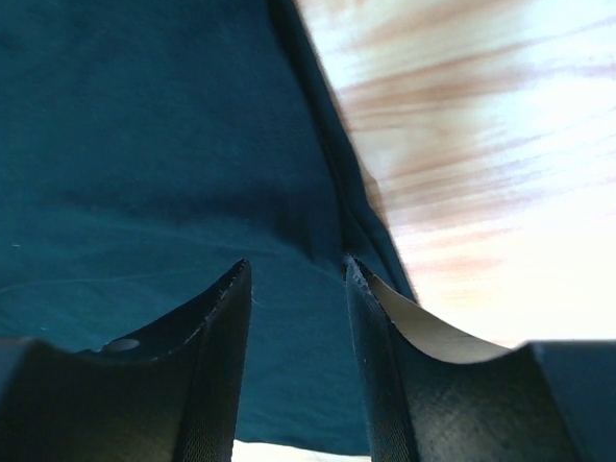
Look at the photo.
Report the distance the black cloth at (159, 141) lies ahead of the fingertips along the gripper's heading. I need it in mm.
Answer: About 52 millimetres along the axis.
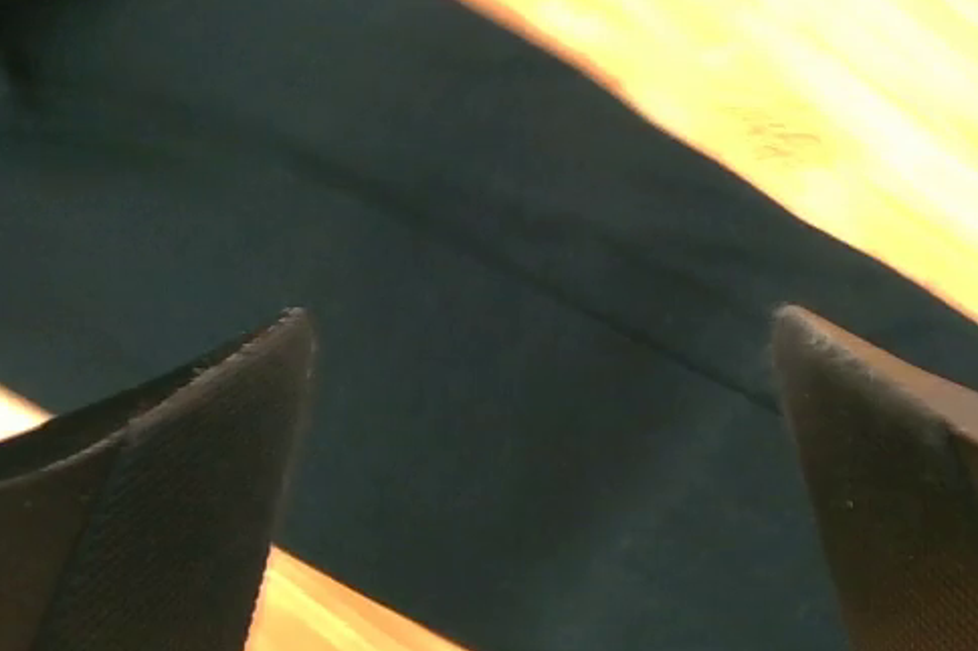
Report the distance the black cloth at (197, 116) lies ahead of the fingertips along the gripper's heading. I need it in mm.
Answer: About 124 millimetres along the axis.
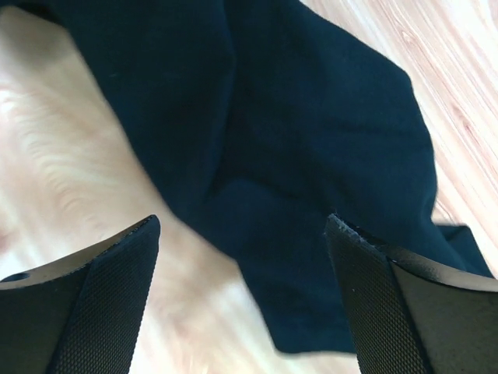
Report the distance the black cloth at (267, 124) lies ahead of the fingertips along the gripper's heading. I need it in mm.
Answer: About 63 millimetres along the axis.
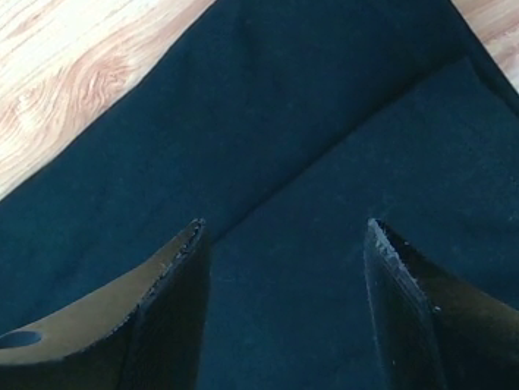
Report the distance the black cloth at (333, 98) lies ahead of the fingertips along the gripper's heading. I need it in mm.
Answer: About 71 millimetres along the axis.
